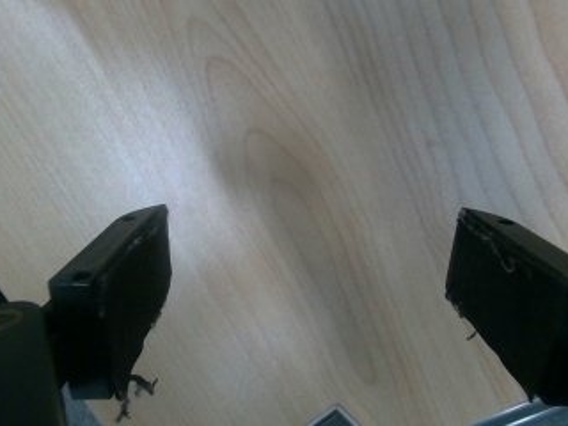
camera-to-point at [288, 236] distance ... 16.1 cm.
lens-to-point at [451, 212] distance ... 16.2 cm.
camera range to the point at [116, 355] ... 7.1 cm.
less depth (the point at [474, 389] vs the point at [55, 22]) ... The point at [55, 22].
farther one between the point at [396, 347] and the point at [247, 41] ... The point at [396, 347].
dist the point at [247, 41] to the point at [116, 355] ... 11.6 cm.
d(the point at [55, 22], the point at [474, 389]) ... 23.6 cm.
